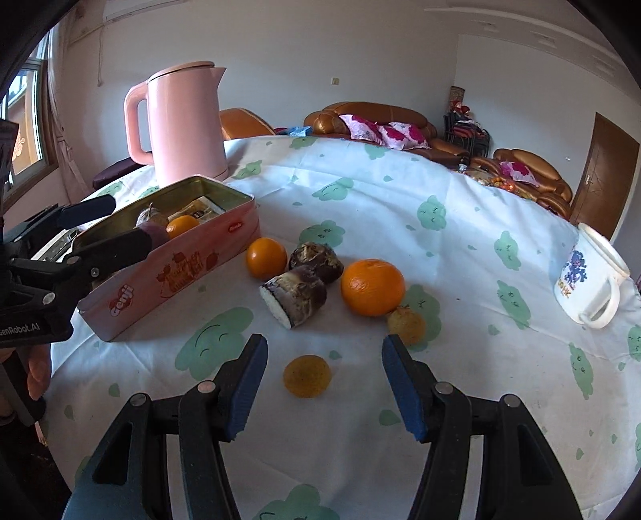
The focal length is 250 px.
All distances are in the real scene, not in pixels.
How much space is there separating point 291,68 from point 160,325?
281.6 centimetres

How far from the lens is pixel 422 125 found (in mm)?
2778

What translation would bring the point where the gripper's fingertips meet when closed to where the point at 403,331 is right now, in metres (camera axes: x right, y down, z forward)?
(0.052, 0.001, 0.025)

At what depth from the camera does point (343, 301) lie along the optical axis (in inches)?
7.61

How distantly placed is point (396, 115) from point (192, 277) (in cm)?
330.5

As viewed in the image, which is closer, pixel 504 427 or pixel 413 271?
pixel 504 427

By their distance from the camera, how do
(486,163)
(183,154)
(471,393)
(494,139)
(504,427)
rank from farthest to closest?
(494,139) > (486,163) > (183,154) > (471,393) > (504,427)

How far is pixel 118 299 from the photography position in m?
0.143

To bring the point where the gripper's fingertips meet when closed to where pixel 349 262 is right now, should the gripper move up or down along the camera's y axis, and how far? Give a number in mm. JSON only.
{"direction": "up", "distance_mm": 49}

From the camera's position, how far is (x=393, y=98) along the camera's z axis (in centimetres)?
266.6

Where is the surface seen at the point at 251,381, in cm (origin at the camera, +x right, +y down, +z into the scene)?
(-2.9, 4.3, 9.0)

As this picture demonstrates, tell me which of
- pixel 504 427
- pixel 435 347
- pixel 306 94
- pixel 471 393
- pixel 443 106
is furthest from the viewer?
pixel 443 106

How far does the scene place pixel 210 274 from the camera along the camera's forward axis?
21.1cm

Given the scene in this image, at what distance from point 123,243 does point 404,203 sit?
331mm

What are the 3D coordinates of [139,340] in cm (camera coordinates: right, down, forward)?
(-14.6, 5.2, 15.0)

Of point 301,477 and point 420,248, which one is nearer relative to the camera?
point 301,477

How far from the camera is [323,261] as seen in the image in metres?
0.193

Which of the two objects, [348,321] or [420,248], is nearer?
[348,321]

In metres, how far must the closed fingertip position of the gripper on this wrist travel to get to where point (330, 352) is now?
0.033

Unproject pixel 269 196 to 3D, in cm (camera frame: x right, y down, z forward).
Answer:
(-7.7, -11.4, 33.3)

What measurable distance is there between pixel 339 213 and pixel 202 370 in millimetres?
237

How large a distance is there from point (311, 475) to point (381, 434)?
4.7cm

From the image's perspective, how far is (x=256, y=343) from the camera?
105 millimetres

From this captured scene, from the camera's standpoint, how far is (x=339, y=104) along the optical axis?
7.596ft

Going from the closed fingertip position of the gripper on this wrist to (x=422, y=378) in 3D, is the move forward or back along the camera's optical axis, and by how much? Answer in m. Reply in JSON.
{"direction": "back", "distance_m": 0.049}

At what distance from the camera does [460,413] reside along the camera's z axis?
5.9 centimetres

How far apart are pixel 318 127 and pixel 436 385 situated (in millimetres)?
2601
